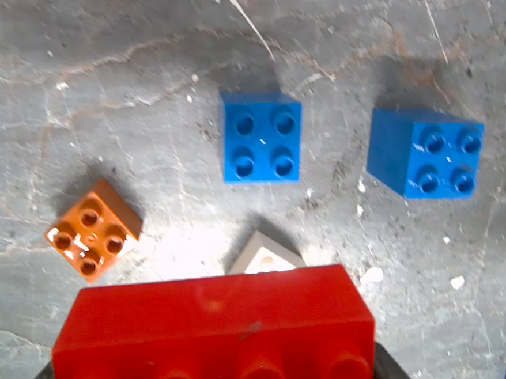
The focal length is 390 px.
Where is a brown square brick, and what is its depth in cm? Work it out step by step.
Pixel: (93, 231)
Endpoints: (72, 206), (120, 255)
Size in pixels = √((120 - 72)² + (255 - 206)²) = 69 px
Real size ≈ 3.0 cm
Depth = focal length × real size / size in pixels = 390 × 3.0 / 69 = 17.0 cm
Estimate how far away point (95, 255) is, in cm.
18.0
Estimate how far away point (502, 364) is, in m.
0.240
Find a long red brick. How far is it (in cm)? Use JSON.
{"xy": [211, 319], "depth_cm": 7.7}
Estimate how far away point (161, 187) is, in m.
0.197
